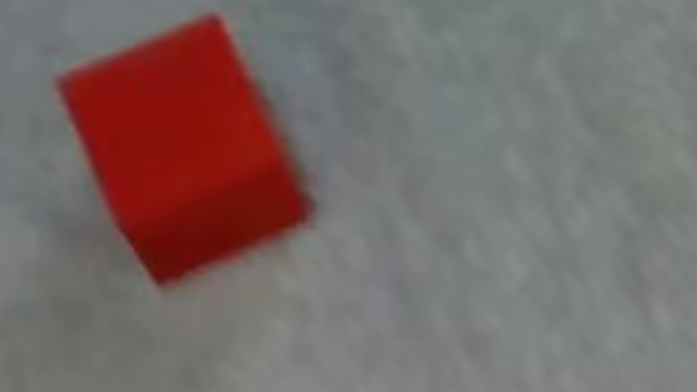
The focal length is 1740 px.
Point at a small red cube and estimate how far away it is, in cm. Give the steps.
Pixel: (178, 135)
Opposite edges: (138, 48), (230, 254)
Apparent size = sqrt((230 - 138)^2 + (254 - 48)^2) = 226 px
Real size: about 5.2 cm
Depth = focal length * real size / apparent size = 1740 * 5.2 / 226 = 40.0 cm
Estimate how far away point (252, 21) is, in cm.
44.0
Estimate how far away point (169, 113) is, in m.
0.385
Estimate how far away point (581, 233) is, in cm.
41.0
